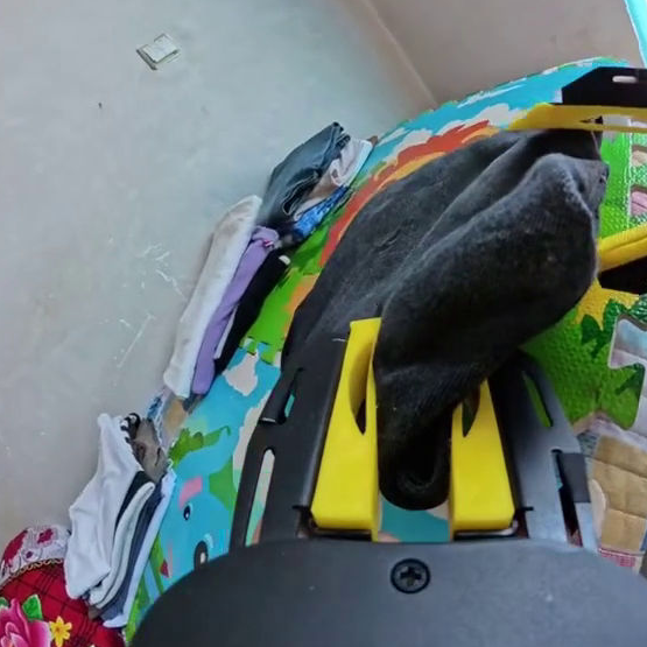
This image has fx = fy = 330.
<question>the camera and point (630, 521) more than 70 mm apart? (yes/no)</question>
<answer>Yes.</answer>
<question>Tell me the distance between point (630, 521) and point (514, 515).</question>
<answer>213 mm.</answer>
<question>Is point (343, 452) in excess of 45 mm from the lens? (yes/no)</question>
<answer>Yes.</answer>
<question>the depth at point (197, 529)?</question>
<answer>456 mm.</answer>
